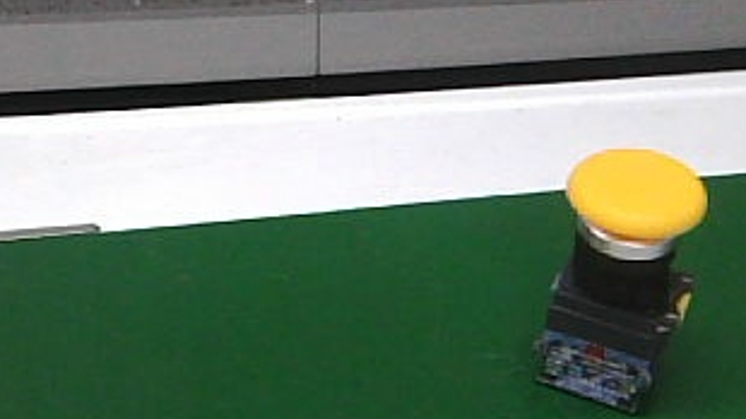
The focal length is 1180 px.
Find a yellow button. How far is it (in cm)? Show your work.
Position in the image: (643, 196)
Opposite edges: (569, 195), (706, 195)
Size in the image = 706 − 569 = 137 px
True size ≈ 3.8 cm
Depth = focal length × true size ÷ size in the image = 1180 × 3.8 ÷ 137 = 32.7 cm
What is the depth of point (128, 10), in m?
0.57
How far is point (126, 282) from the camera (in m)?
0.41
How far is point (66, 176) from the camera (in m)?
0.57
